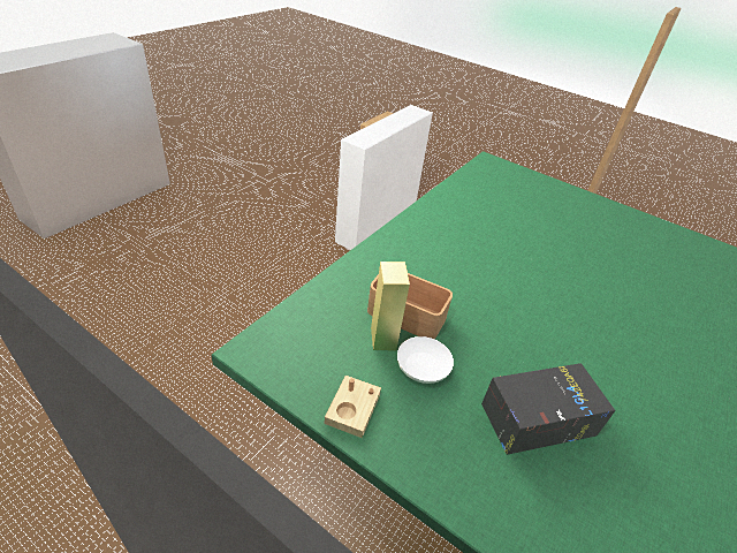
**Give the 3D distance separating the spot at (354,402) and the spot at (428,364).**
158 mm

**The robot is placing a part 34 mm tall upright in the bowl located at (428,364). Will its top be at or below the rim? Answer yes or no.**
No

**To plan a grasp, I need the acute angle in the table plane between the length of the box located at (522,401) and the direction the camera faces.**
71°

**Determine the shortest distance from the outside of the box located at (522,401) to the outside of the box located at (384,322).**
167 mm

